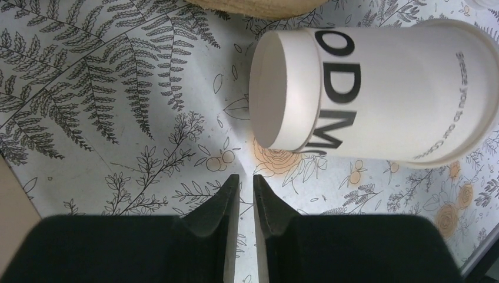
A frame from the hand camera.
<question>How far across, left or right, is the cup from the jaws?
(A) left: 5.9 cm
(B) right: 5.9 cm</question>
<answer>(B)</answer>
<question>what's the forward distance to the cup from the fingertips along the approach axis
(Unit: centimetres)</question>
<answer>0.8 cm</answer>
